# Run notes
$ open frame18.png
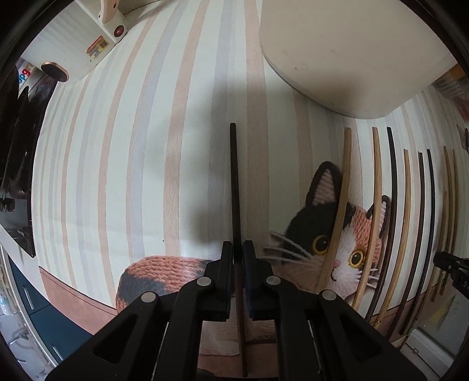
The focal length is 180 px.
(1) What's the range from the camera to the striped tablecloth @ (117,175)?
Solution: 13 cm
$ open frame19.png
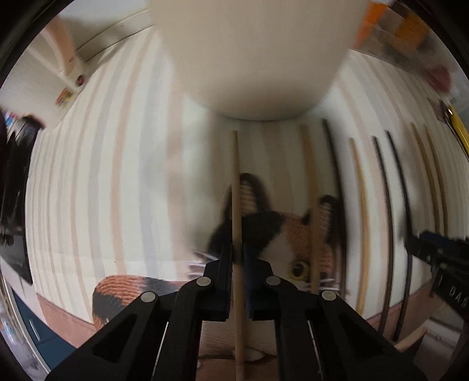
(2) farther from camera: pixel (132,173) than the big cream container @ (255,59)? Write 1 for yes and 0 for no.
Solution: 1
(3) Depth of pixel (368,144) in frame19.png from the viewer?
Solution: 13 cm
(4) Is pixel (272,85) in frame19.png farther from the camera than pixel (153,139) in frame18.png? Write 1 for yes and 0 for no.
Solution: 0
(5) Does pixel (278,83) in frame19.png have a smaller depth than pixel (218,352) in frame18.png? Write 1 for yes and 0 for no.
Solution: 1
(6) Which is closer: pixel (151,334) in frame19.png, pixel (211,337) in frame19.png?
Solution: pixel (151,334) in frame19.png
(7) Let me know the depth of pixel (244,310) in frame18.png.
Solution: 12 cm
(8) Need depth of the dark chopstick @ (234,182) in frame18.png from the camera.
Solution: 13 cm
